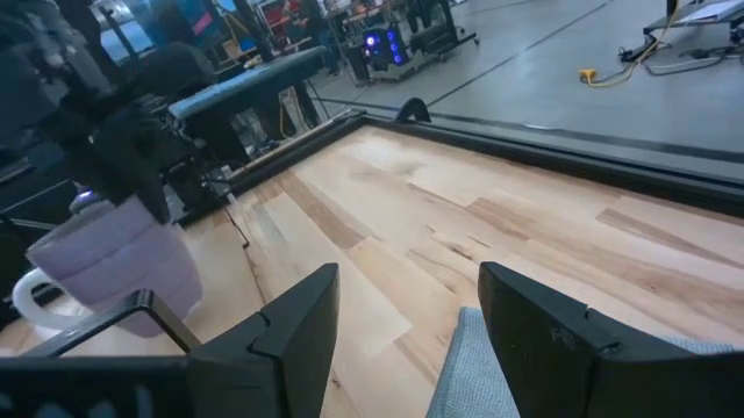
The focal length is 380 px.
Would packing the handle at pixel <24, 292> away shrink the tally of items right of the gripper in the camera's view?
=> no
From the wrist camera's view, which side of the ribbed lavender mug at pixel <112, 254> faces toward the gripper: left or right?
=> right
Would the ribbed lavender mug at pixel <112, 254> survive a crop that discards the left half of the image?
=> no
